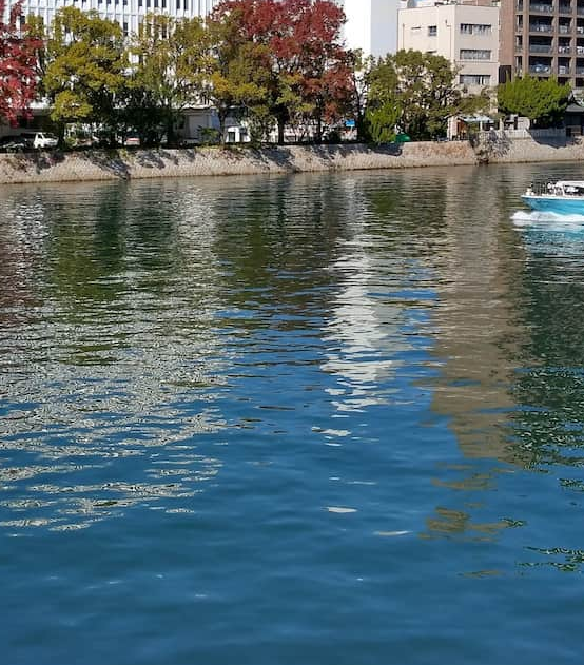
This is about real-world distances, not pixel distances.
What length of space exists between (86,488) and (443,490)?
5.52m

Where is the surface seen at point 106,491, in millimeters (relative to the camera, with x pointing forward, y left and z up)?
(19749, 2858, -2443)

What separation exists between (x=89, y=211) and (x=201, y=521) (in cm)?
5758

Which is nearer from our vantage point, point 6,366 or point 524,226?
point 6,366

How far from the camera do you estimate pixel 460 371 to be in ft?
93.9

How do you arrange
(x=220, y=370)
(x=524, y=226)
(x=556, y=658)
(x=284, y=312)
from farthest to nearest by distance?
(x=524, y=226) → (x=284, y=312) → (x=220, y=370) → (x=556, y=658)

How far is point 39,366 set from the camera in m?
29.4

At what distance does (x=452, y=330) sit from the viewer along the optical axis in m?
34.0

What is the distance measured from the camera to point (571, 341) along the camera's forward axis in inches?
1279

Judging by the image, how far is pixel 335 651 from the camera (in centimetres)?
1415

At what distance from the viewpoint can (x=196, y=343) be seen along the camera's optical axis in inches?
1269

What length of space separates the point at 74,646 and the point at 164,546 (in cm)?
317

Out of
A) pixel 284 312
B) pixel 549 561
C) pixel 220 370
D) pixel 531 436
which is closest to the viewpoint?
pixel 549 561

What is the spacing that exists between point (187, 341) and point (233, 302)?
683cm

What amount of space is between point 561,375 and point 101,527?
44.3 ft

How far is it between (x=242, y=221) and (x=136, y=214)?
818cm

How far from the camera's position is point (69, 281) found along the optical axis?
43.8 m

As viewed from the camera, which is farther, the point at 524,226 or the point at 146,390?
the point at 524,226

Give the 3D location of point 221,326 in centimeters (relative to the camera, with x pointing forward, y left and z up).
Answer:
(3482, 193, 18)

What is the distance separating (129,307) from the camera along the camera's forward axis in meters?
38.1

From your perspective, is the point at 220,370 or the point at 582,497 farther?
the point at 220,370

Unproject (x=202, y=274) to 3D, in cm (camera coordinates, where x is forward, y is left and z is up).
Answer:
(4544, 322, 210)

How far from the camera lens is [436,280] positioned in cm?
4392
